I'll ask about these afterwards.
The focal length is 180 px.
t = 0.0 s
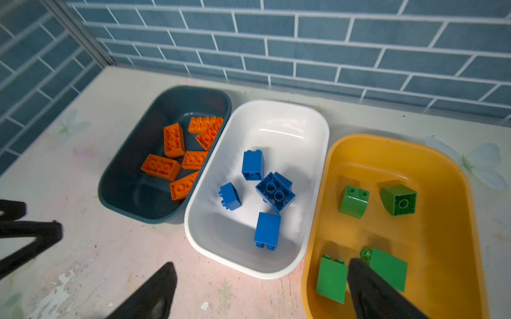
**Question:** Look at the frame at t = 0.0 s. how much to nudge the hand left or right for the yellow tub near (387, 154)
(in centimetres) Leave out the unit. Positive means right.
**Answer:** +19.5

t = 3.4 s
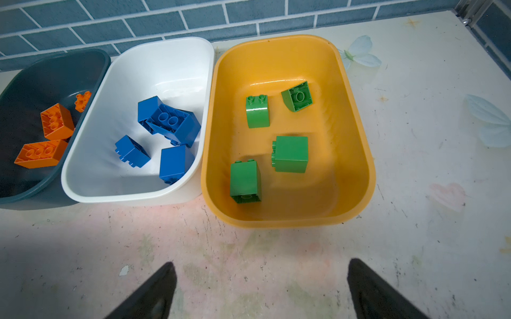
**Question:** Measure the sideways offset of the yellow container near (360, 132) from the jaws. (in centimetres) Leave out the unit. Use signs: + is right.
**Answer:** +10.3

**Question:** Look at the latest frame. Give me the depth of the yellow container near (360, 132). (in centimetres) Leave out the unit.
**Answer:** 18.1

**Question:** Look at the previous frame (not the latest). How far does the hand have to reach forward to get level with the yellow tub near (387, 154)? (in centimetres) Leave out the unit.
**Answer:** 18.6

